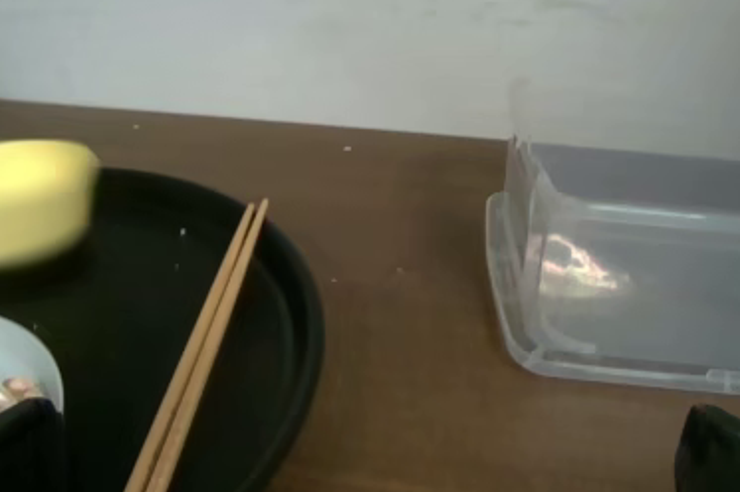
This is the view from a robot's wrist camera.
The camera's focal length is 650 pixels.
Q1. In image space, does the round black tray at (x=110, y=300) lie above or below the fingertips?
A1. above

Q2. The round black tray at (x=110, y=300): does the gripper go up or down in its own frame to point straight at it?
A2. down

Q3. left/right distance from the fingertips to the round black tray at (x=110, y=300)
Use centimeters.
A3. 15.4 cm left

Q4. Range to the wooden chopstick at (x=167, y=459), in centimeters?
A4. around 27.5 cm

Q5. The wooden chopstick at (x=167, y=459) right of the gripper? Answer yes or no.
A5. no

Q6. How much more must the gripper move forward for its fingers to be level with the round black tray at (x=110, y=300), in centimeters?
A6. around 24.8 cm

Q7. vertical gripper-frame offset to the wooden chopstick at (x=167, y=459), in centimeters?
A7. 14.5 cm down

